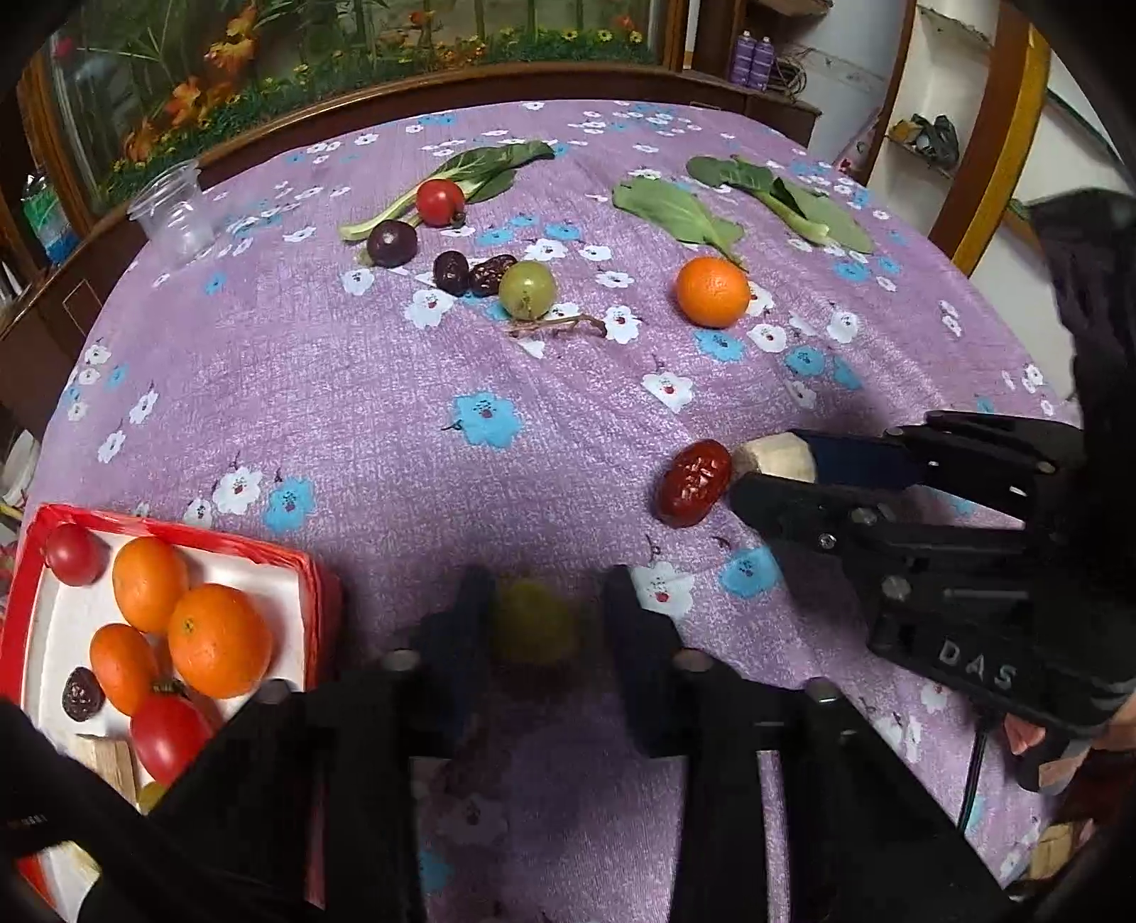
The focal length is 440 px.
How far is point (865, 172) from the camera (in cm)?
82.7
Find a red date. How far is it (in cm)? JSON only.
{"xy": [696, 478], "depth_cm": 13.1}
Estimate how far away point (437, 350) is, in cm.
18.3
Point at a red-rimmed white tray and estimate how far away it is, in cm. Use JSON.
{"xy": [302, 607], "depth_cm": 9.8}
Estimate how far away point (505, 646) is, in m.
0.113
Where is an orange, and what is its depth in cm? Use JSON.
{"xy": [711, 290], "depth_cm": 17.3}
